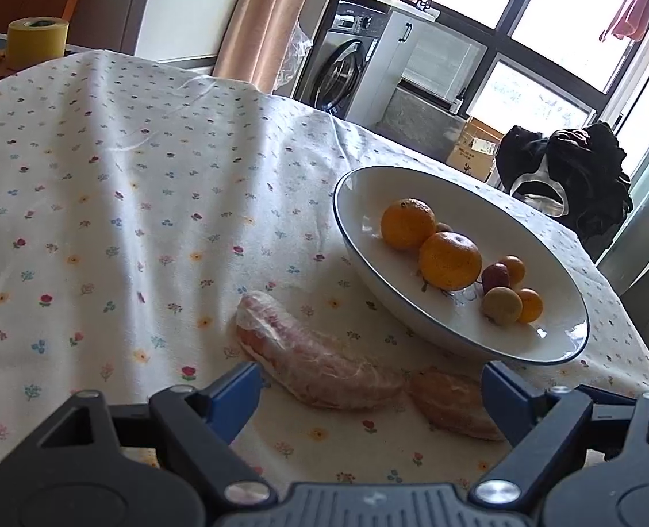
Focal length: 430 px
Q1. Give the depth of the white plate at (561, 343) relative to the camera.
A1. around 0.8 feet

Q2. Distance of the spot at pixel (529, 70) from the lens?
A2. around 7.6 feet

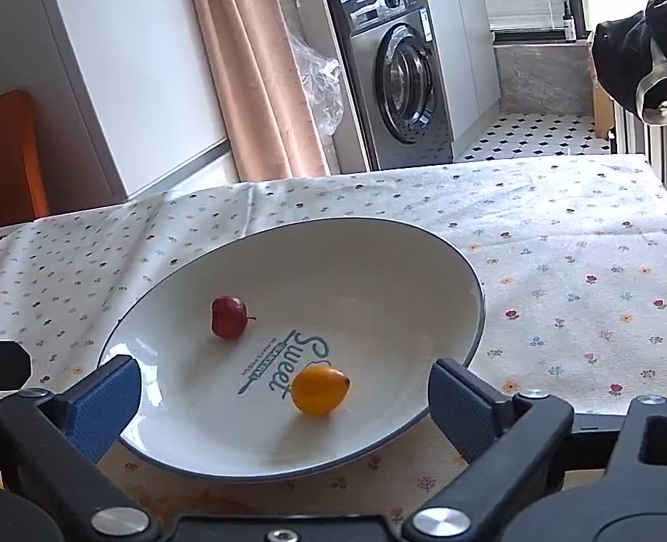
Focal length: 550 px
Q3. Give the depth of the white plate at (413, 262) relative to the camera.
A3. around 1.1 feet

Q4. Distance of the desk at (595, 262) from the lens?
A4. around 1.0 feet

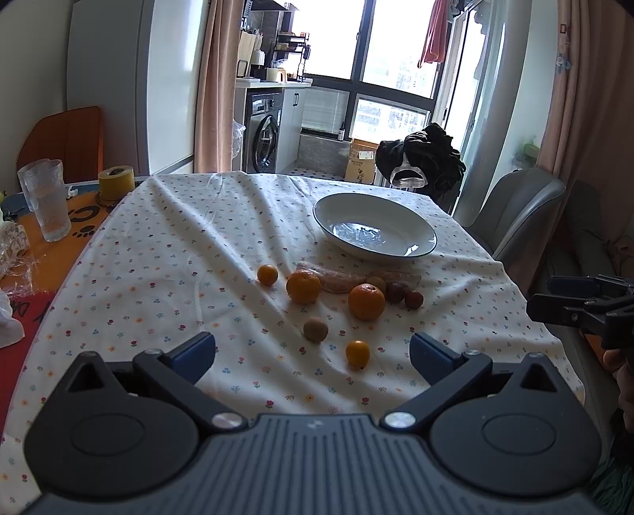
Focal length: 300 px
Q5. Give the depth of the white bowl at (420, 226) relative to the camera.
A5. around 1.6 feet

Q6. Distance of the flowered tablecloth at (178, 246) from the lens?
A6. around 1.3 feet

